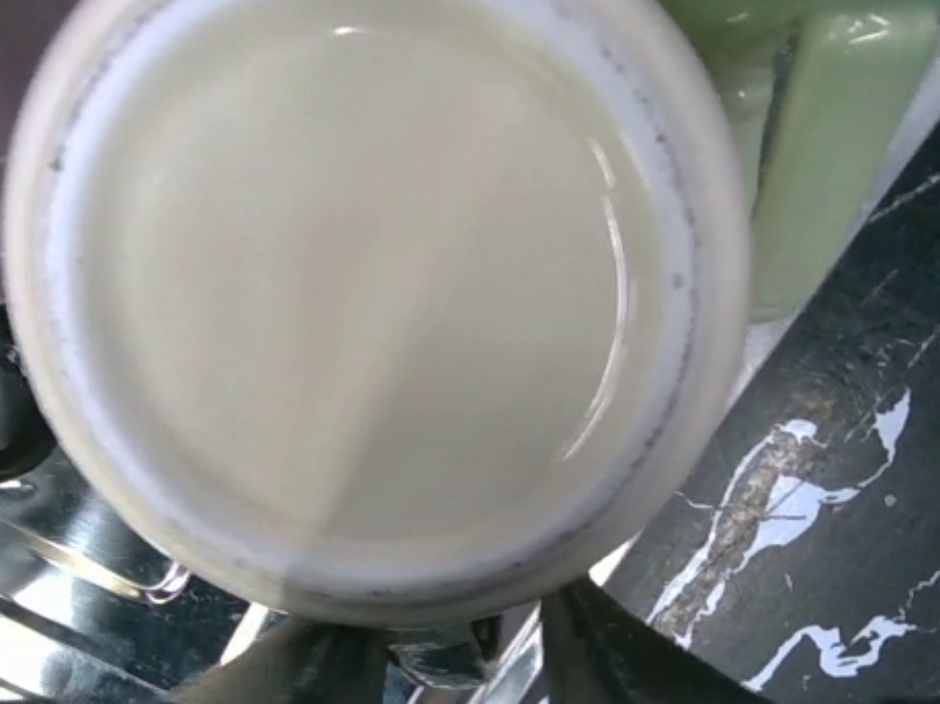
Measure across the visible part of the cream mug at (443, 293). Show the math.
Physical size ≈ 8.0 cm
Endpoints: (7, 293), (748, 293)
Size in pixels = 748 - 7 = 741 px
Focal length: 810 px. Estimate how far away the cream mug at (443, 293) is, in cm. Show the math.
Distance = focal length × physical size / size in pixels = 810 × 8.0 / 741 = 8.7 cm
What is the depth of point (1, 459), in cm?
14.9
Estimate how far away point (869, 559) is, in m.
0.189
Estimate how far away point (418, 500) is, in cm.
9.1
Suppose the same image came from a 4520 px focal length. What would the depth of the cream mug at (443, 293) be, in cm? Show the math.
Distance = focal length × physical size / size in pixels = 4520 × 8.0 / 741 = 48.8 cm
